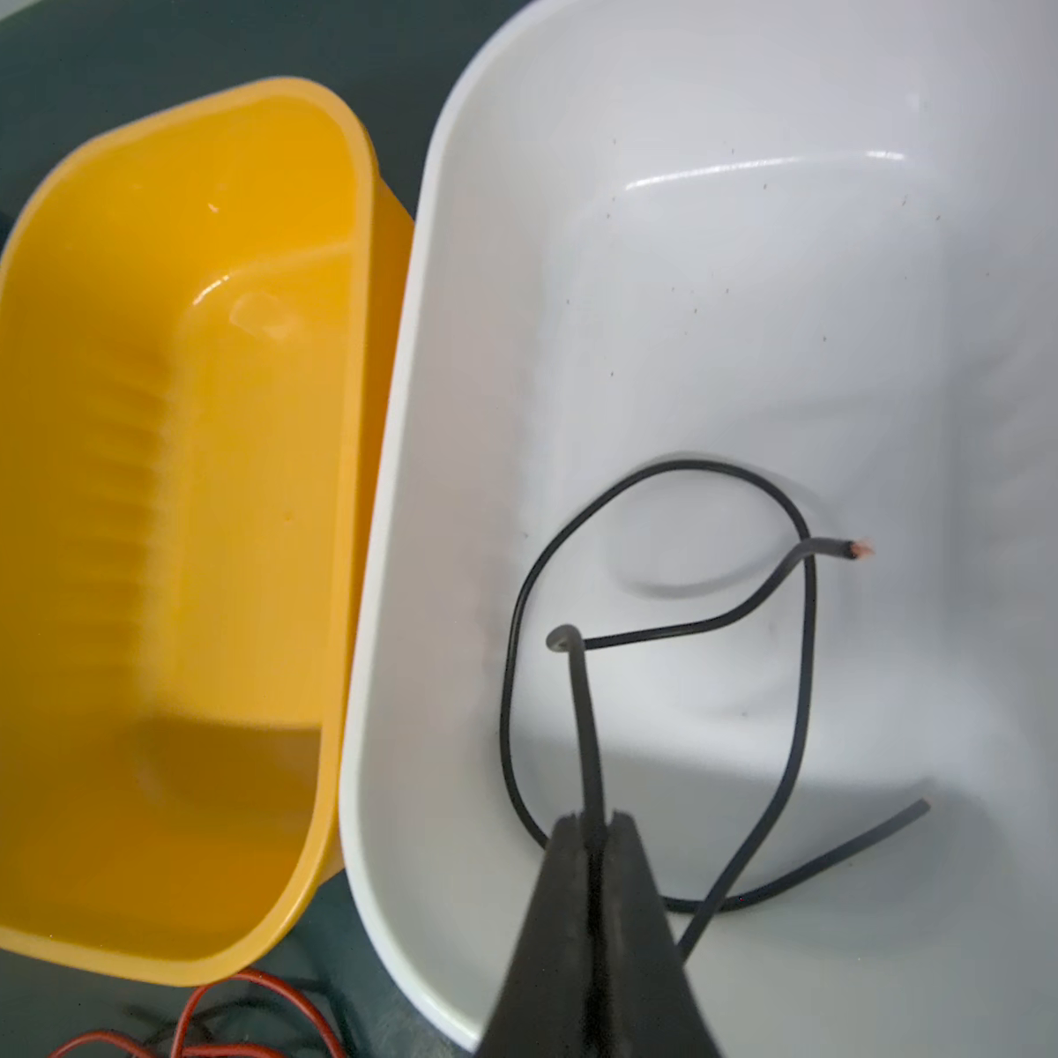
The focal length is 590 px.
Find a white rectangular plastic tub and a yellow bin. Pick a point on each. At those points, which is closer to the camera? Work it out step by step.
White rectangular plastic tub: pixel (792, 236), depth ≈ 19.8 cm
Yellow bin: pixel (128, 751), depth ≈ 23.4 cm
Comparison: 19.8 < 23.4
Answer: white rectangular plastic tub
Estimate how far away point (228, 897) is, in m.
0.173
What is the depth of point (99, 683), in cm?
23.5
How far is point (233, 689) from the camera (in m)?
0.239
